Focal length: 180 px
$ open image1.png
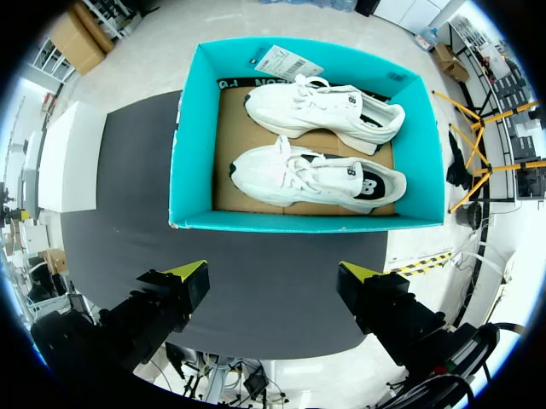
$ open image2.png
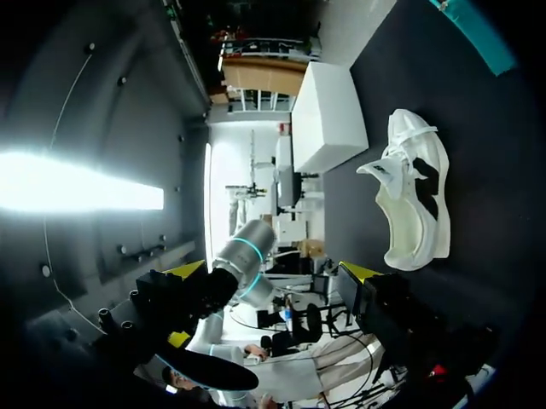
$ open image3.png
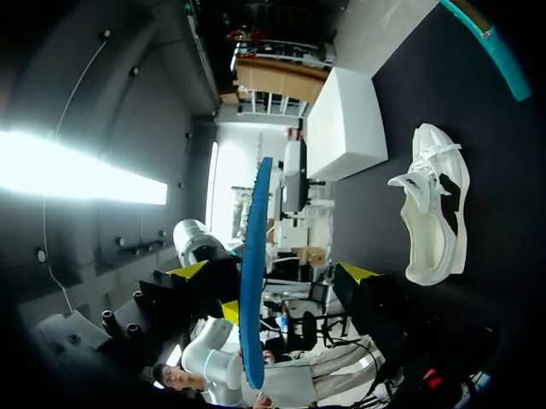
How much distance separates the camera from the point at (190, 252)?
It's 11.5 inches away.
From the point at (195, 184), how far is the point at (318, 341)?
roughly 177.2 inches
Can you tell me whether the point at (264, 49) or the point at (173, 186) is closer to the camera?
The point at (264, 49) is nearer.
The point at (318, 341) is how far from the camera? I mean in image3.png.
Depth: 86.9 inches.
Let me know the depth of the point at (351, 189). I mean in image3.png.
The camera is 25.3 inches from the point at (351, 189).
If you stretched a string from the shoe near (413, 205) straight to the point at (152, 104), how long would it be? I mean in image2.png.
I get 167.7 inches.
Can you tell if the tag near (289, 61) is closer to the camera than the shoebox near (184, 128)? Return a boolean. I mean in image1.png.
false
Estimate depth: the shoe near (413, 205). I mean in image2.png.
Roughly 7.7 inches.
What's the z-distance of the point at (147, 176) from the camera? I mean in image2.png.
Looks like 117.4 inches.
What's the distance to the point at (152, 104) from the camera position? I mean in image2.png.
Its depth is about 107.8 inches.
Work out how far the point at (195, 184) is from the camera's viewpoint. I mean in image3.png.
Maybe 175.7 inches.
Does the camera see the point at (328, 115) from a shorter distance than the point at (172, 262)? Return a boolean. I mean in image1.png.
true
